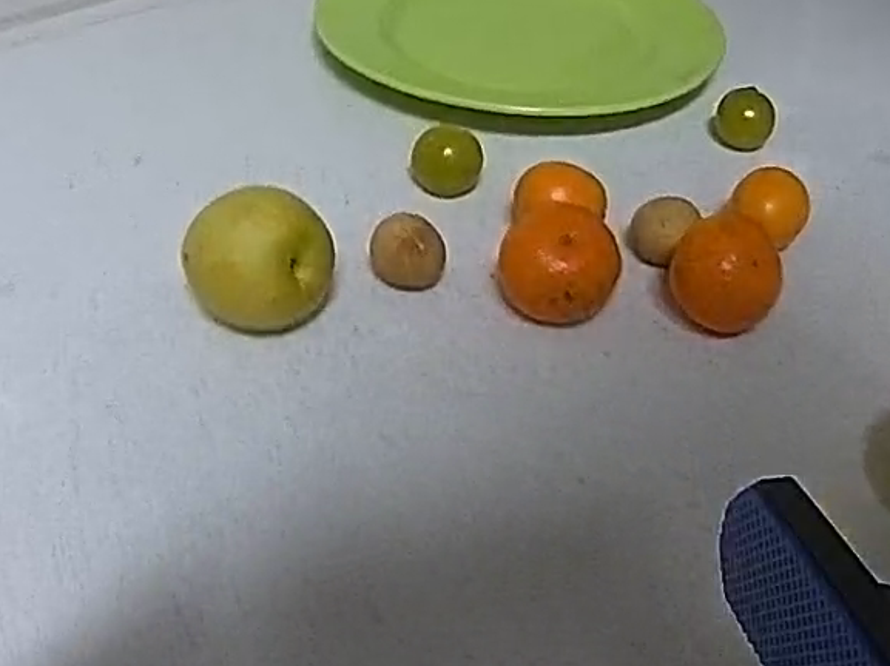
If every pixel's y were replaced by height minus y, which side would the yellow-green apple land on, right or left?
left

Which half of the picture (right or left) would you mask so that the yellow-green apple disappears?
left

